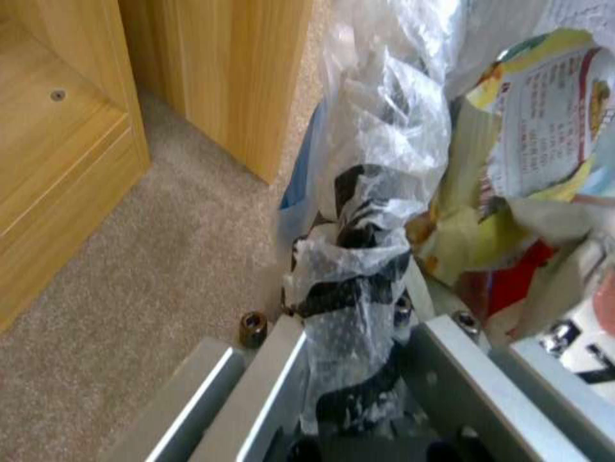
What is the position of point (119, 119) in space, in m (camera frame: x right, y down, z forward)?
(-0.226, -0.103, 0.373)

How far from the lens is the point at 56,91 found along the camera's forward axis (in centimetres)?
36.6

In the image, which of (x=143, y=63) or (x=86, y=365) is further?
(x=143, y=63)

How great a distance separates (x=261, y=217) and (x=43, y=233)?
10.23 inches

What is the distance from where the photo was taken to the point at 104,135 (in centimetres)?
36.0

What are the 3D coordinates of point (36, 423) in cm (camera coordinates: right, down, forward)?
(-27.7, 14.6, 31.5)

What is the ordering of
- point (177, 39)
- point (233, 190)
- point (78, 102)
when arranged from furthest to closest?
1. point (233, 190)
2. point (177, 39)
3. point (78, 102)

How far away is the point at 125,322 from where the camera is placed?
0.37m

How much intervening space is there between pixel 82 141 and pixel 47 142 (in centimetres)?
3.3

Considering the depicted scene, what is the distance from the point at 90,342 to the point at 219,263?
0.16 m

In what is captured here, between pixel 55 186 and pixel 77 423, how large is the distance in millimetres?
189

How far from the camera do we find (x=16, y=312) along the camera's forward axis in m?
0.34

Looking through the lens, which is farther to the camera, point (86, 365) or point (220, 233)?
point (220, 233)

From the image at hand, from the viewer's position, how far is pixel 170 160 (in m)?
0.47

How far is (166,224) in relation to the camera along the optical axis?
1.419ft

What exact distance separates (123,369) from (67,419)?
5.9cm

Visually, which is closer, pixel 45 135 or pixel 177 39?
pixel 45 135

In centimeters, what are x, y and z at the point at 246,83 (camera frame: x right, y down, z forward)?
(-7.7, -14.6, 40.4)

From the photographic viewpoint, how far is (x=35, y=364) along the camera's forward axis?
333 millimetres

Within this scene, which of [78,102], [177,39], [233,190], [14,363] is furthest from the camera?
[233,190]

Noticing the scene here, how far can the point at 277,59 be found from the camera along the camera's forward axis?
36.2 centimetres

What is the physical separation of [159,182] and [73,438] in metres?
0.26

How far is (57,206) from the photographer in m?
0.34
